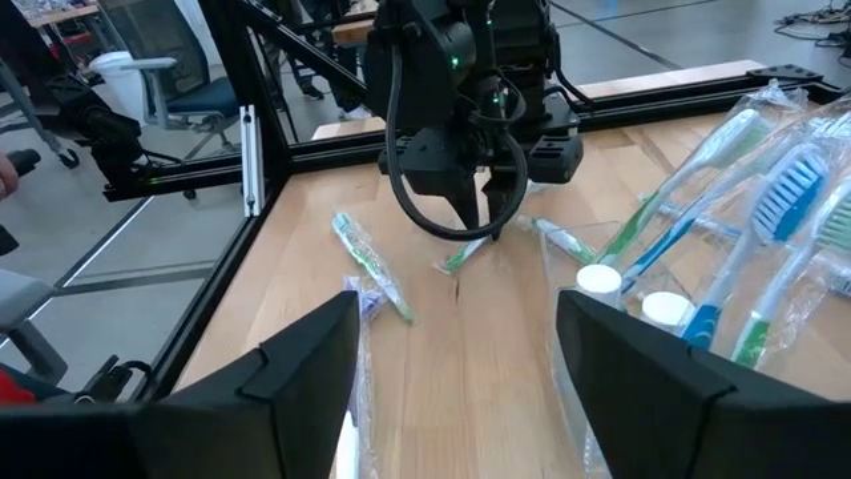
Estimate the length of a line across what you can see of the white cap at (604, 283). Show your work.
True size ≈ 2.2 cm
Edge pixels: (579, 272), (619, 290)
Apparent size = √((619 − 579)² + (290 − 272)²) = 44 px
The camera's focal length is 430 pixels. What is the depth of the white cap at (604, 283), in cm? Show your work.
Depth = focal length × true size / apparent size = 430 × 2.2 / 44 = 21.5 cm
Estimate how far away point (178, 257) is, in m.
2.078
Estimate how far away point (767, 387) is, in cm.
6.2
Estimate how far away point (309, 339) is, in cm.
7.6
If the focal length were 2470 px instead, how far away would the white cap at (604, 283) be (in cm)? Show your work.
Depth = focal length × true size / apparent size = 2470 × 2.2 / 44 = 123.5 cm
